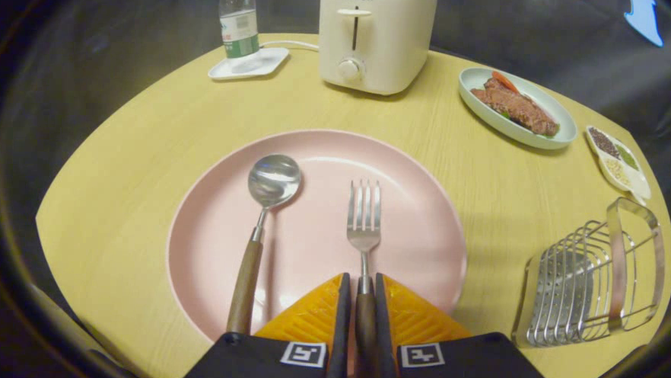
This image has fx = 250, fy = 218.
Q: Is a white toaster in the frame? (yes/no)
A: yes
Q: Find the pink plate and give the pixel.
A: [404, 162]
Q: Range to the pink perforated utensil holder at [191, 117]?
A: pink perforated utensil holder not found
Q: Locate the spoon and estimate the distance from the camera (mm).
A: [259, 231], 164 millimetres
Q: Depth of the spot at [395, 224] from the viewer?
A: 180 millimetres
